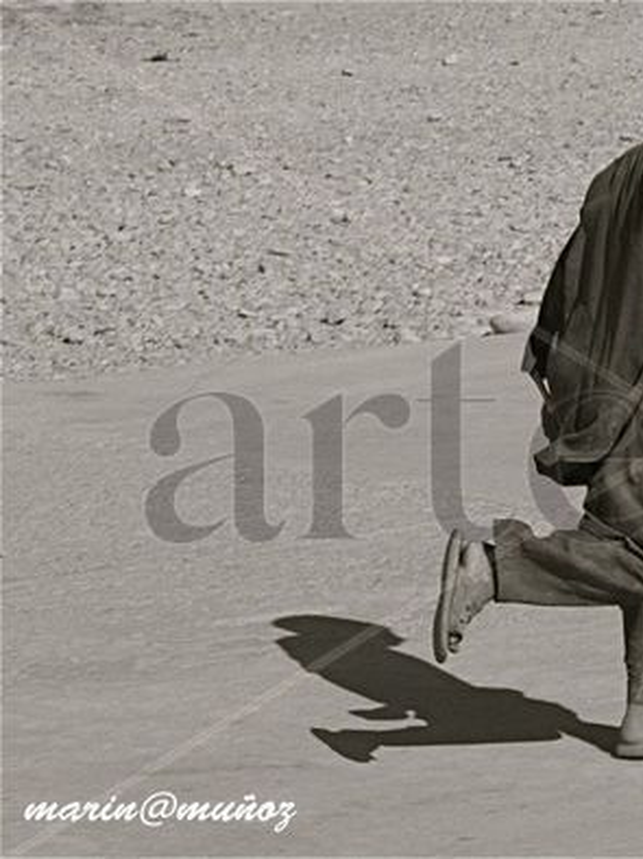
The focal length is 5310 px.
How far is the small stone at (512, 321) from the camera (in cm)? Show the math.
Edge pixels: (488, 324), (535, 320)
Physical size ≈ 17.2 cm
Size in pixels = √((535 - 488)² + (324 - 320)²) = 47 px
Depth = focal length · physical size / size in pixels = 5310 · 17.2 / 47 = 1943.2 cm
